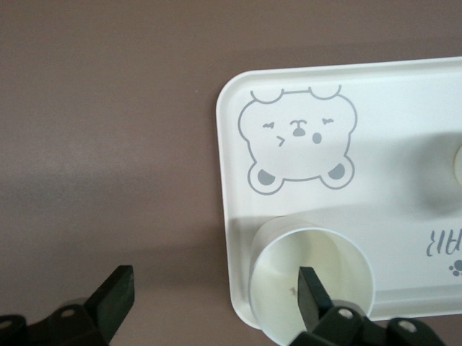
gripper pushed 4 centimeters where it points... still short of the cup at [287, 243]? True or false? true
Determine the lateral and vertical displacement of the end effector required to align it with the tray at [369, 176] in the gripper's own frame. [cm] right: 13.1 and up: 5.4
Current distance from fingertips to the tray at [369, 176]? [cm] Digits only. 16.6
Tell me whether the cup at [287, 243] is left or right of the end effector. right
